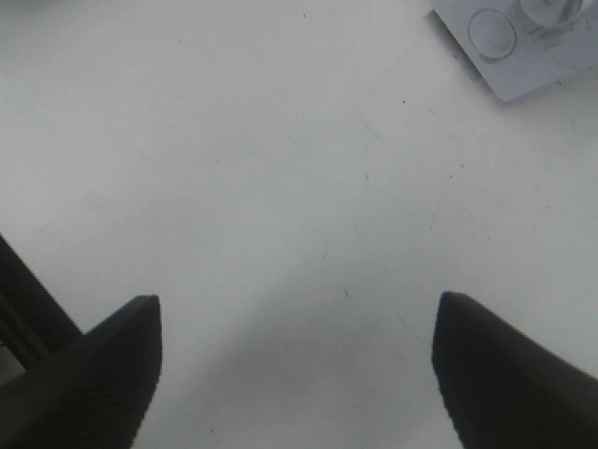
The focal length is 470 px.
what is distance of the spot at (x=111, y=50) to the camera
In cm, please. A rough figure will do. Just the number. 30
Which one's nearer, the spot at (x=594, y=110) or the spot at (x=202, y=65)? spot at (x=202, y=65)
What's the camera's distance to the spot at (x=279, y=289), in cm? A rough figure will do. Just the number. 31
Estimate the distance between the camera and the spot at (x=243, y=241). In cm, please. A rough figure will do. Just the number. 31
What's the straight distance from the spot at (x=585, y=365) over to the spot at (x=278, y=247), in cm? A rough figure will do. Just the number. 26
what is distance of the spot at (x=585, y=365) to the camera
In cm, please. A rough figure will do. Just the number. 36
Distance of the spot at (x=278, y=247) from the lens, in cm? A rough figure will do. Just the number. 31
Any idea how far the spot at (x=594, y=110) is from the spot at (x=202, y=65), in cm? A rough figure will do. Just the number. 32
